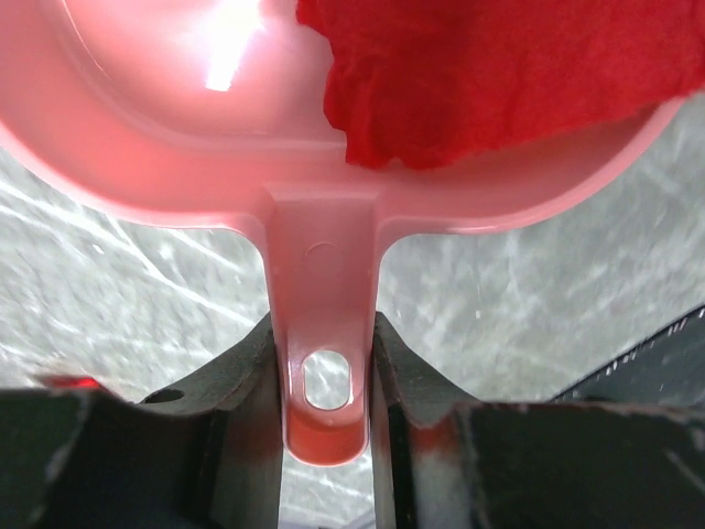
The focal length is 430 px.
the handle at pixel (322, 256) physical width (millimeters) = 25
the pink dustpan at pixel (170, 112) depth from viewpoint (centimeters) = 10.7
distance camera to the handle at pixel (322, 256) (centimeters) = 9.8
